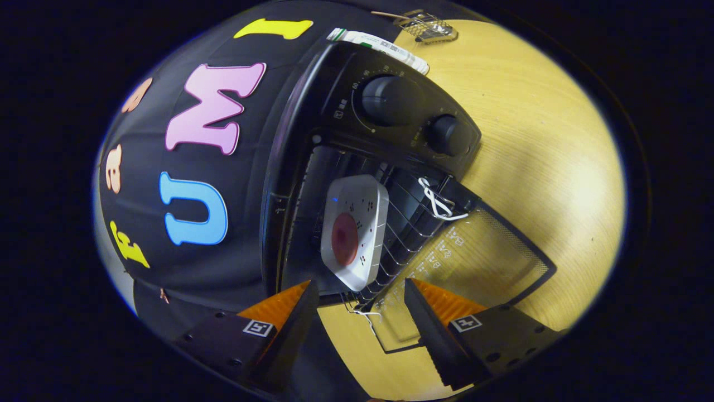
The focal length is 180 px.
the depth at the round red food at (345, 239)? 24 cm.
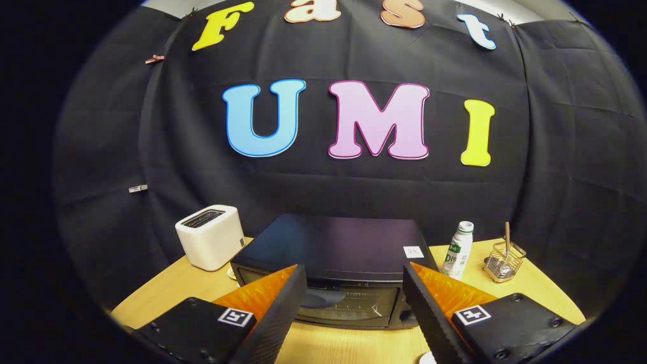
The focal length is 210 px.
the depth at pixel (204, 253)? 47 cm.
